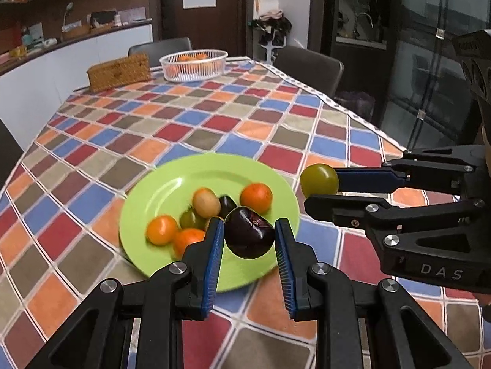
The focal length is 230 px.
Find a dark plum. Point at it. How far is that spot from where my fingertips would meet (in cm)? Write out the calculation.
Where the fingertips would meet: pixel (248, 226), depth ≈ 13.1 cm
Dark plum: pixel (248, 233), depth ≈ 12.0 cm
Forward = object depth - fingertip depth = 12.0 - 13.1 = -1.1 cm
Right of the fingertips ≈ 0.0 cm
Down from the fingertips ≈ 0.1 cm
Total distance = √(forward² + right² + down²) = √((-1.1)² + 0.0² + 0.1²) = 1.1 cm
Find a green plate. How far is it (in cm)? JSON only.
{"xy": [166, 191], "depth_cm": 30.7}
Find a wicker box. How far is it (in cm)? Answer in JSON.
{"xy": [119, 72], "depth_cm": 73.8}
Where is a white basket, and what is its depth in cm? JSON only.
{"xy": [212, 67], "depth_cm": 79.2}
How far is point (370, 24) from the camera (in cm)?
231.0
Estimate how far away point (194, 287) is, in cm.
7.4
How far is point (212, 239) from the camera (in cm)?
10.2
